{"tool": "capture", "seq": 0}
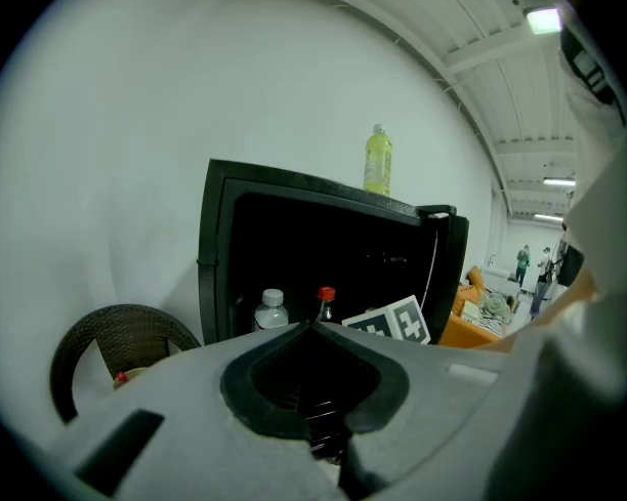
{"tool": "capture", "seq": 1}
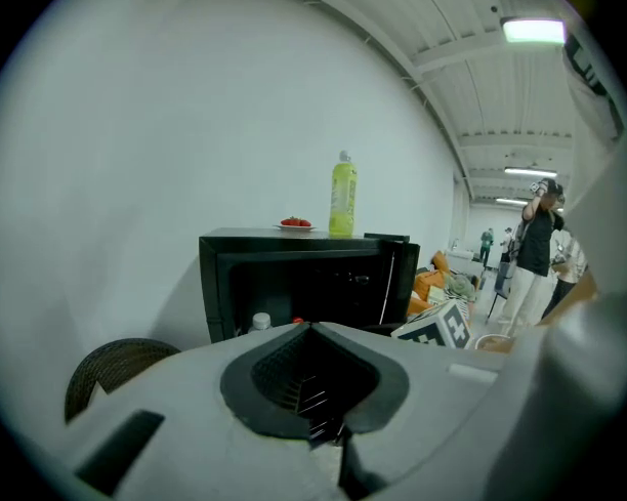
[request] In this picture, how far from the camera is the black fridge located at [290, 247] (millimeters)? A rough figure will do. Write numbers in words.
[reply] Two hundred eighteen millimetres
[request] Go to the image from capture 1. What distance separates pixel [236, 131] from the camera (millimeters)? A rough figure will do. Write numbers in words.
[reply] Four hundred forty-two millimetres
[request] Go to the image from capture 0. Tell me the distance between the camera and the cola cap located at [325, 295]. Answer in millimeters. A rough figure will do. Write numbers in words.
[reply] Two hundred ninety millimetres
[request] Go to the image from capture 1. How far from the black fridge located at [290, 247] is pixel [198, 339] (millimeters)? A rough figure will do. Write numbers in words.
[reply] Six hundred thirty-two millimetres
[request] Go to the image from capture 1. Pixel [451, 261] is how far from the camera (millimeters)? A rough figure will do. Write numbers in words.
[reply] Two thousand two hundred sixty-two millimetres
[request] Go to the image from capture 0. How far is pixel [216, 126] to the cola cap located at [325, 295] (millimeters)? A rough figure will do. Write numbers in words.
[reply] Six hundred forty-two millimetres
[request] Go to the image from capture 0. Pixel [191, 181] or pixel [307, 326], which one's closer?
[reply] Pixel [307, 326]
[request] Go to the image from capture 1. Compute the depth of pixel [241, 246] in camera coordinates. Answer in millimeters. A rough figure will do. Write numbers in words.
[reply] One hundred eighty-three millimetres
